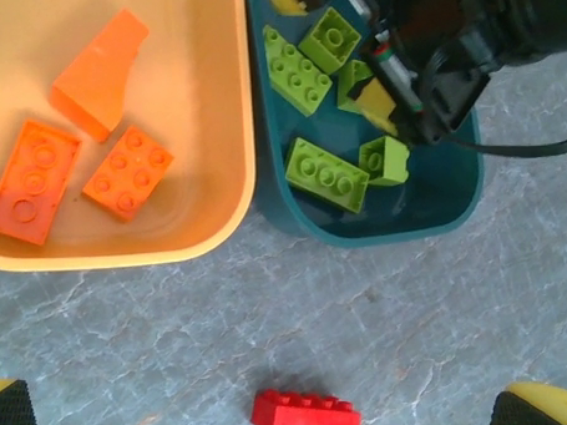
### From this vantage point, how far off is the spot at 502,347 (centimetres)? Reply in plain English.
The spot at 502,347 appears at a camera distance of 43 cm.

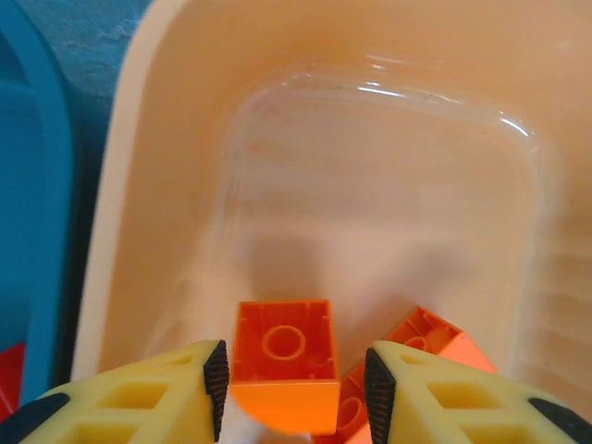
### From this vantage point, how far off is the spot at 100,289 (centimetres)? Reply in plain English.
The spot at 100,289 appears at a camera distance of 8 cm.

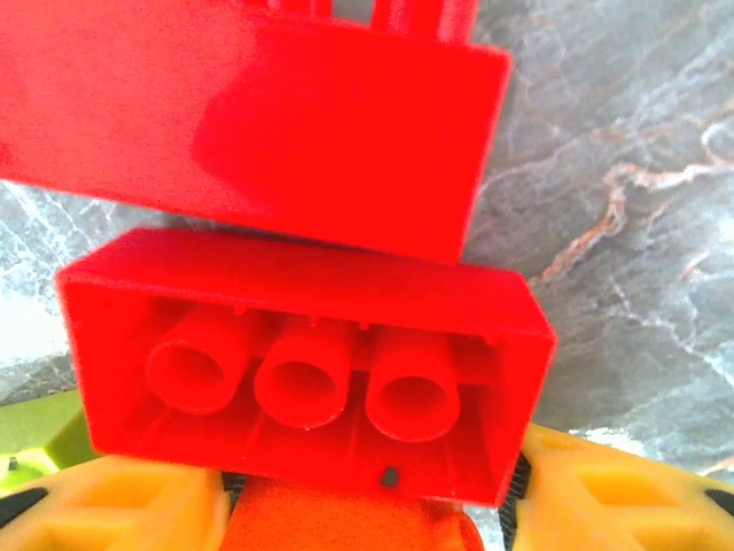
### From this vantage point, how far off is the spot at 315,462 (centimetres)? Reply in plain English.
The spot at 315,462 appears at a camera distance of 7 cm.

